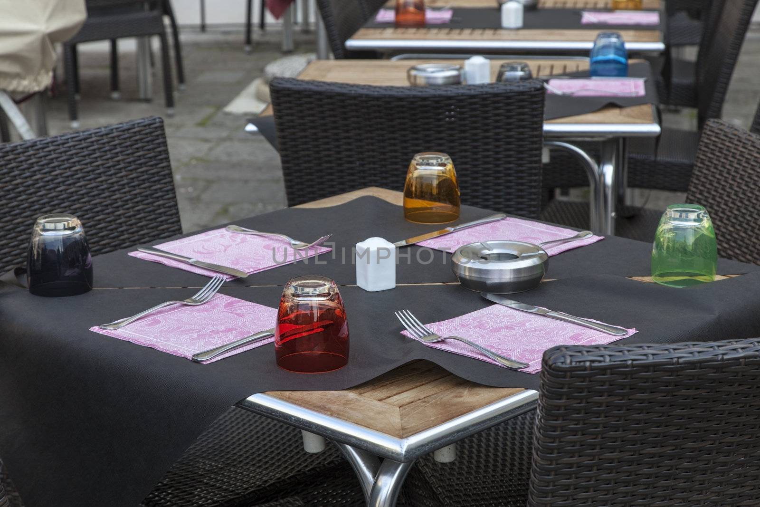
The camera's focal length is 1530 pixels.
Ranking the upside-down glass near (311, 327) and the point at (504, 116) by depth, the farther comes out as the point at (504, 116).
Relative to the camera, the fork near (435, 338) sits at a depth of one hundred sixty centimetres.
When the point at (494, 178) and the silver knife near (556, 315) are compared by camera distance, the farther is the point at (494, 178).
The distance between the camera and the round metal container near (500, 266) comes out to one hundred seventy-four centimetres.
